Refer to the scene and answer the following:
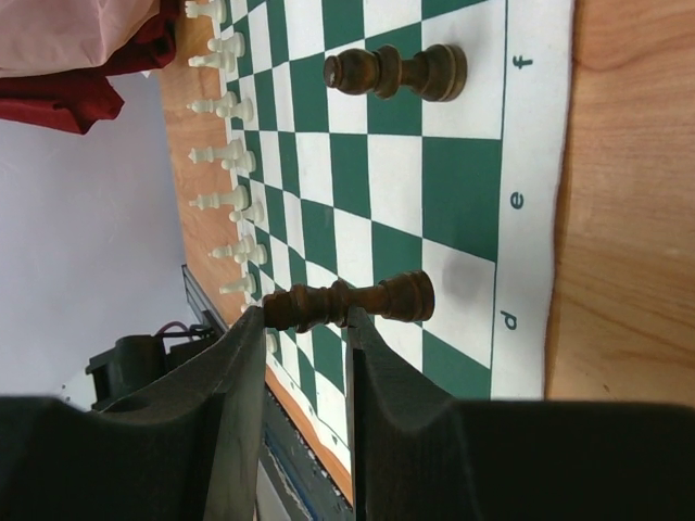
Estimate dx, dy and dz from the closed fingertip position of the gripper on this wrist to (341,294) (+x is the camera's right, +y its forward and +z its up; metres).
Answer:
(0.011, 0.000, 0.008)

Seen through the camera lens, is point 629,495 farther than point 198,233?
No

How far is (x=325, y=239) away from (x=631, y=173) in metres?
0.167

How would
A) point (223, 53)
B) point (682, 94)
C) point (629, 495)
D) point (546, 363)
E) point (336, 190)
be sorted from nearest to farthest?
point (629, 495) → point (682, 94) → point (546, 363) → point (336, 190) → point (223, 53)

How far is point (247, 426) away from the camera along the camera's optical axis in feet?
0.313

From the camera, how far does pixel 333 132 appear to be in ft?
0.730

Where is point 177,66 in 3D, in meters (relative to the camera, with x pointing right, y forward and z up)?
(-0.205, 0.550, 0.234)

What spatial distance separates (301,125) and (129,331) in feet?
2.363

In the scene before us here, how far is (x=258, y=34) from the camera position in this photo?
11.28 inches

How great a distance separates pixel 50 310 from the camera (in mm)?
767

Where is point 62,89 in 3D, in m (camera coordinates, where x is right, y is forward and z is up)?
(-0.299, 0.471, 0.179)

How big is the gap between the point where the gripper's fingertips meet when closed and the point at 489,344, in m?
0.059

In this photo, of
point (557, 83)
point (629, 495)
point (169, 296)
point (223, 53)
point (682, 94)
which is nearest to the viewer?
point (629, 495)

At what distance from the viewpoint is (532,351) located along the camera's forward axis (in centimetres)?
13.8

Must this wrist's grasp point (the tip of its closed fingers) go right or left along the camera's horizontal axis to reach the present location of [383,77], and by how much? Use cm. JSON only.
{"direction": "right", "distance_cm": 2.3}

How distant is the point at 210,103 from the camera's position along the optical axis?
1.137 ft

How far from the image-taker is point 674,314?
102mm

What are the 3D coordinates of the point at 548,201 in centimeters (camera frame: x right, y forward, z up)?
(5.2, 12.3, 1.5)

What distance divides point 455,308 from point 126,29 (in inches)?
16.80

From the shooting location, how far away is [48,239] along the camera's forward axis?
73.8 cm

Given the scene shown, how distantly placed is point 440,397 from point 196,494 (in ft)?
0.132

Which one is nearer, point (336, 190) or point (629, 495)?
point (629, 495)

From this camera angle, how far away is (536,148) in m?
0.123

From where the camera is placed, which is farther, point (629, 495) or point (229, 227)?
point (229, 227)

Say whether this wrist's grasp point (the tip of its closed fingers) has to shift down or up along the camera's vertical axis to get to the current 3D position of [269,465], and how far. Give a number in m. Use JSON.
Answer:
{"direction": "down", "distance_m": 0.186}

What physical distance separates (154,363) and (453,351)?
18.25 inches

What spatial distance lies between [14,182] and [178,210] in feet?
0.814
